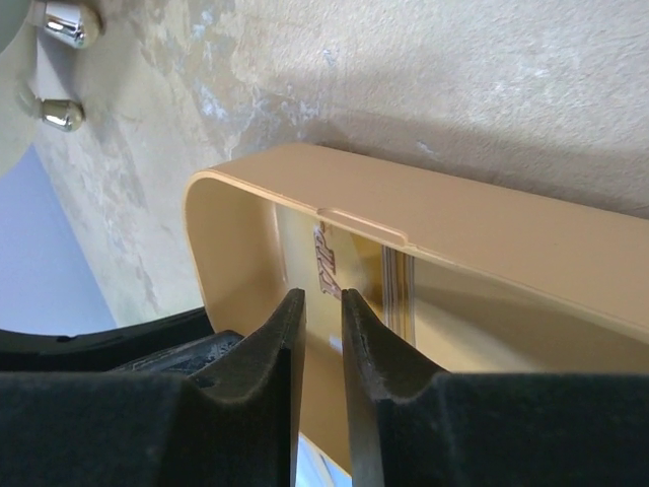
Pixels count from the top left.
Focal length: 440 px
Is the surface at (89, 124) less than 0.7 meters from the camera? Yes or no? Yes.
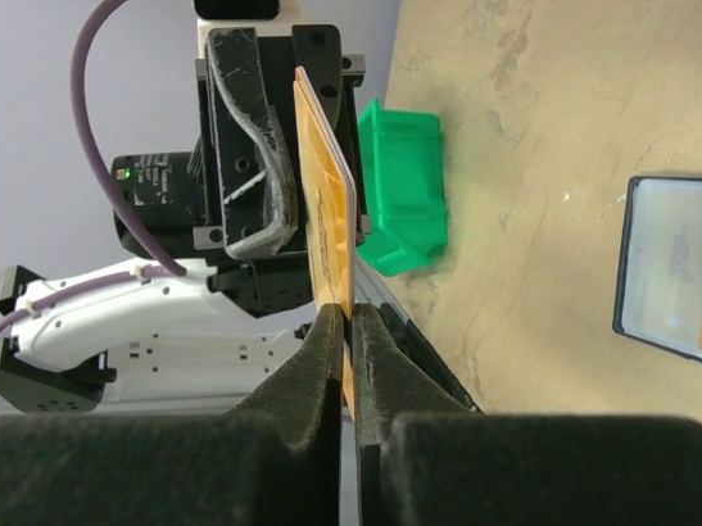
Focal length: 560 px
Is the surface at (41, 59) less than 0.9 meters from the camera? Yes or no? Yes.
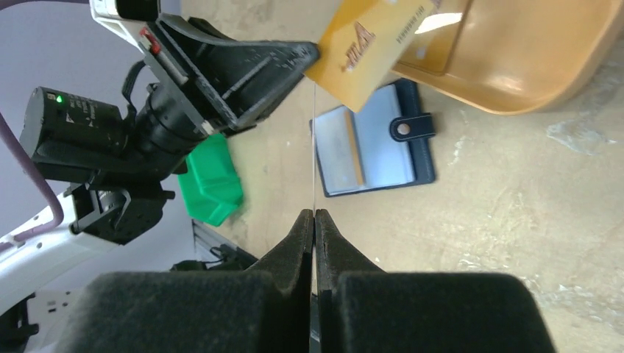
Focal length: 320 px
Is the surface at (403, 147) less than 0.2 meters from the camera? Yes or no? No.
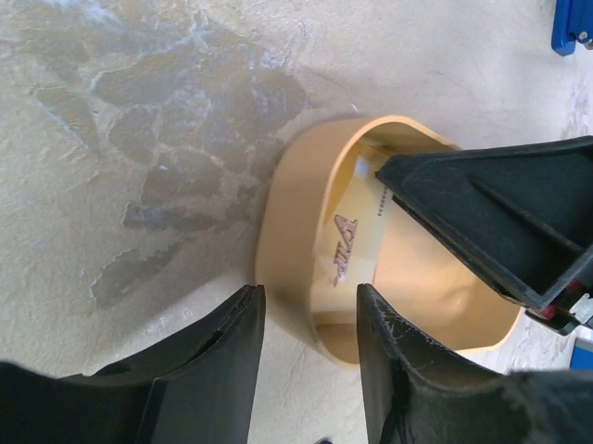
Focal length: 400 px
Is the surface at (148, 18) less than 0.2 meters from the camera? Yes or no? Yes.
